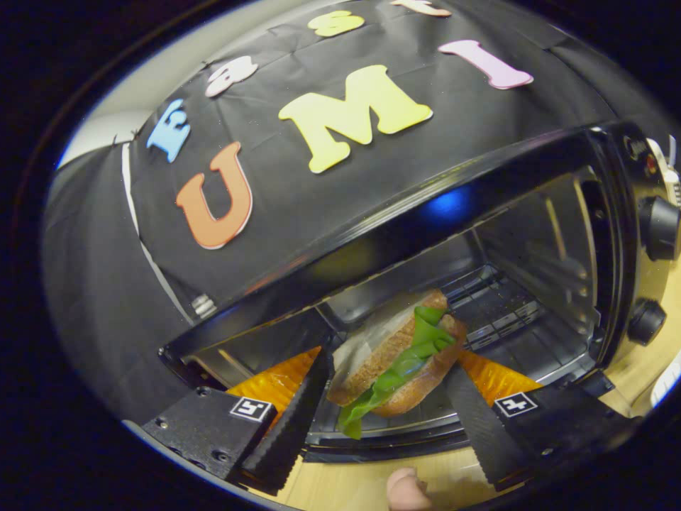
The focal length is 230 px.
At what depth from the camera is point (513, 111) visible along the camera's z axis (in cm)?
34.3

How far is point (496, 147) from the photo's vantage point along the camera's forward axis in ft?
1.307

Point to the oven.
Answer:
(412, 213)

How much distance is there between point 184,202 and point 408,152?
74.7 centimetres

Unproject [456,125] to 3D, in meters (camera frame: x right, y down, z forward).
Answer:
(0.266, -0.365, 0.415)

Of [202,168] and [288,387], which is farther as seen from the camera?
[202,168]

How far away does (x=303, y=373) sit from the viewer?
10.9cm

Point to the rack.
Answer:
(501, 312)

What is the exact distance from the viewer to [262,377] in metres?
0.100

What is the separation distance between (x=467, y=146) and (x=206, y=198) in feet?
2.526

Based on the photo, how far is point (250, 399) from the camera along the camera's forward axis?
2.77 inches

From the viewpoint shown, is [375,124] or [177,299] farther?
[177,299]

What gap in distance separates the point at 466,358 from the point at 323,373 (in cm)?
8.9

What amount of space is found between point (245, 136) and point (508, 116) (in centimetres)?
72.8

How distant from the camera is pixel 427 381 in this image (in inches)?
4.27

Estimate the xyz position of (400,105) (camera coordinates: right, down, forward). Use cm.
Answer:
(13.2, -42.7, 43.8)

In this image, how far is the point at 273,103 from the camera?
49.8cm

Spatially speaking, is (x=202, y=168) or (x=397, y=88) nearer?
(x=397, y=88)

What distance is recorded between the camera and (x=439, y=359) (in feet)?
0.363
